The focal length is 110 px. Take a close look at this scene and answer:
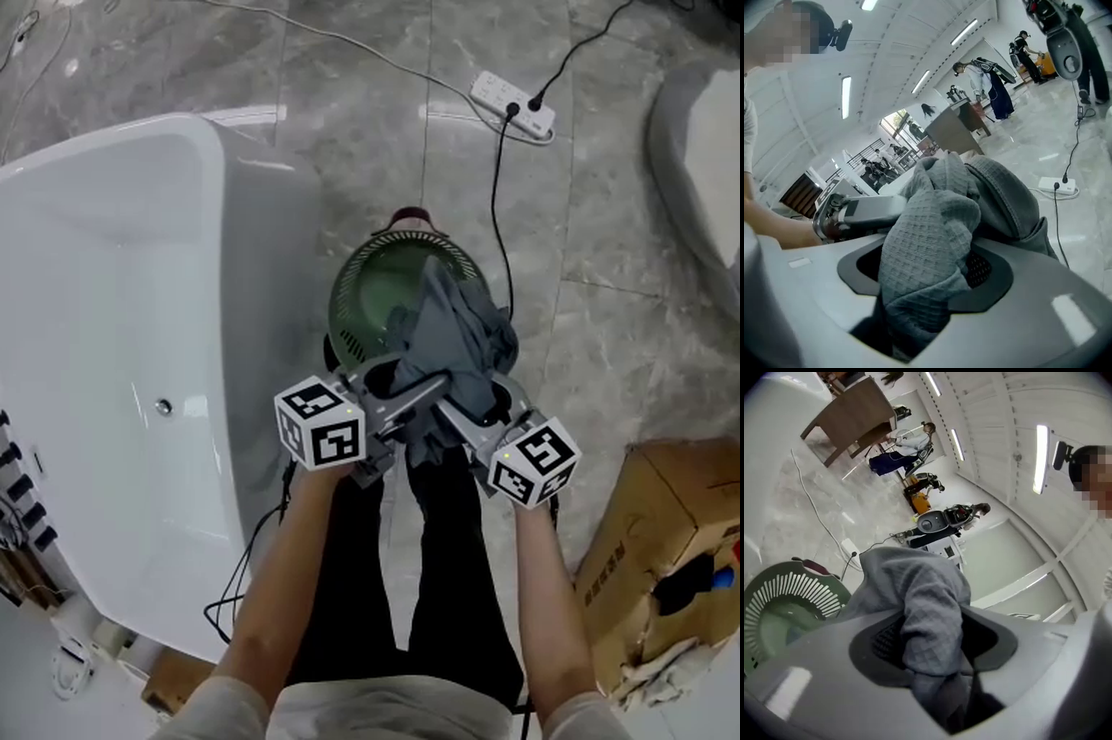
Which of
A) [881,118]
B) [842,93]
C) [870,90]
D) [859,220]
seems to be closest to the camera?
[859,220]

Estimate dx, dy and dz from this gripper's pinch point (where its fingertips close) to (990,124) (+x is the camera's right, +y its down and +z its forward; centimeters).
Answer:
(136.0, -131.8, 184.1)

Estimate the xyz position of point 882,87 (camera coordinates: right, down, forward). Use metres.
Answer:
(-1.398, -2.964, 2.484)

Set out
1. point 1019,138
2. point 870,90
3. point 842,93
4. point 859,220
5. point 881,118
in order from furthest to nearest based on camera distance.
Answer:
point 881,118 > point 870,90 > point 842,93 > point 1019,138 > point 859,220

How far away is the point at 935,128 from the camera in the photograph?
123.0cm

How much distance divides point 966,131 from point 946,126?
0.725 ft

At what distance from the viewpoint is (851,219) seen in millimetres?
88

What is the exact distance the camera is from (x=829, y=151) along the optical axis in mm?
2491

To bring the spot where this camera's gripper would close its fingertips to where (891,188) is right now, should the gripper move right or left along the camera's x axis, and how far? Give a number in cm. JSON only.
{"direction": "left", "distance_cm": 32.1}

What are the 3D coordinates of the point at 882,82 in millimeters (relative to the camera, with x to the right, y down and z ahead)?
(-1329, -2966, 2288)

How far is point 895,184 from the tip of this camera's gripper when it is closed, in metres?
0.783

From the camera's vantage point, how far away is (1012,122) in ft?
4.240

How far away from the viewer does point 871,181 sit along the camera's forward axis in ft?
10.709

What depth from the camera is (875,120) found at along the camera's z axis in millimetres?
3470

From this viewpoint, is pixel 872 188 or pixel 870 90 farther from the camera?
pixel 872 188

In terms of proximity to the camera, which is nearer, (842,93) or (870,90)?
(842,93)

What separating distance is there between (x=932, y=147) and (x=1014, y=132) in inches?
141.64

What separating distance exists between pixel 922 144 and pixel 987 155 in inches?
139.01

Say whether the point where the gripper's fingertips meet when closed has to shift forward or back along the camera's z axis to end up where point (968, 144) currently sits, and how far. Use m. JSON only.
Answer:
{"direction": "forward", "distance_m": 1.056}

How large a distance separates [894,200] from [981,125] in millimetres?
1931

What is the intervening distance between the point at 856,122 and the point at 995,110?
4079mm

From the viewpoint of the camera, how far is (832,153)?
2.543 meters

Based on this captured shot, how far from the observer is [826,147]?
2.442 meters

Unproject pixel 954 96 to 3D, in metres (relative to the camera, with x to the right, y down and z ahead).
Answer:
(0.355, -1.165, 1.176)

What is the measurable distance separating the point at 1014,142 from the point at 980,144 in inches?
26.12

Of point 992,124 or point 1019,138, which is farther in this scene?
point 992,124

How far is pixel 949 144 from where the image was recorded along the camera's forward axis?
130.5 centimetres
